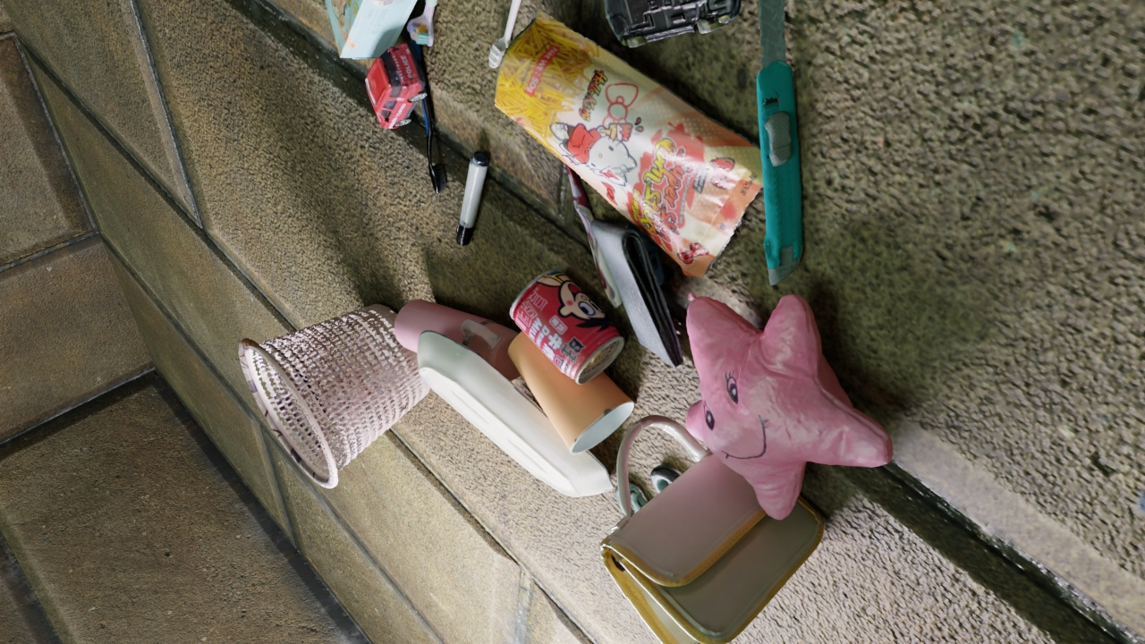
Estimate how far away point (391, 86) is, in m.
0.78
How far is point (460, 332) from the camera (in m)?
0.91
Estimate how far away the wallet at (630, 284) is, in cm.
67.6
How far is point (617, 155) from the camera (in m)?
0.57
